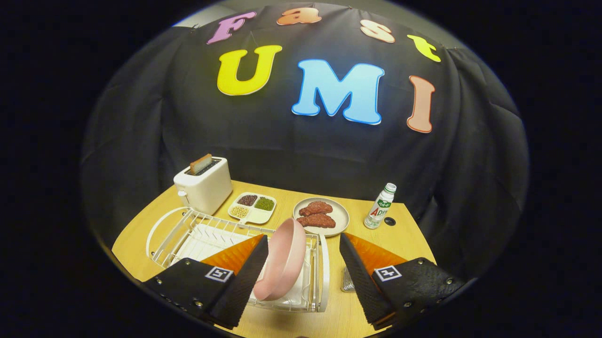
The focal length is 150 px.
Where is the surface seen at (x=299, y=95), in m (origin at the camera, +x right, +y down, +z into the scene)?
(-0.025, -0.360, 0.529)

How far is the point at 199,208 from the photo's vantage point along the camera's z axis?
413mm

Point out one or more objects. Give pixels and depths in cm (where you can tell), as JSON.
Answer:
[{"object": "white wire dish rack", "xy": [188, 232]}, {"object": "metal basket", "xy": [347, 280], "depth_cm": 27.1}, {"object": "pink plate", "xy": [281, 260]}, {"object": "bottle", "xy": [380, 206], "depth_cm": 43.9}]

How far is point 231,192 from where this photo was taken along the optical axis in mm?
621

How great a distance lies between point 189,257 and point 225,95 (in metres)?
0.725

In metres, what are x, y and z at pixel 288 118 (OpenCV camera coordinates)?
(-0.069, -0.263, 0.575)

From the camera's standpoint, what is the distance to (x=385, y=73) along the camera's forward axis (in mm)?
420

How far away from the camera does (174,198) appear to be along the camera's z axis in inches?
19.94

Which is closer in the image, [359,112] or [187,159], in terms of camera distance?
[359,112]

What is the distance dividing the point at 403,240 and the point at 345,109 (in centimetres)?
60.5

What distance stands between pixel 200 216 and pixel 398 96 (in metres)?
0.900

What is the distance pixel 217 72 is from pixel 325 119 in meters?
0.586

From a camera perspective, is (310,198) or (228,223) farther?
(310,198)

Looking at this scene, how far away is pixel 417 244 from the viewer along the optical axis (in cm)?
39.8

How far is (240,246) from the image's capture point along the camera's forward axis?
113mm

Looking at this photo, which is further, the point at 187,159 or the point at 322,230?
the point at 187,159

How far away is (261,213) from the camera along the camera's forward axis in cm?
49.9

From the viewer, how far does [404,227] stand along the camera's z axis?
493mm
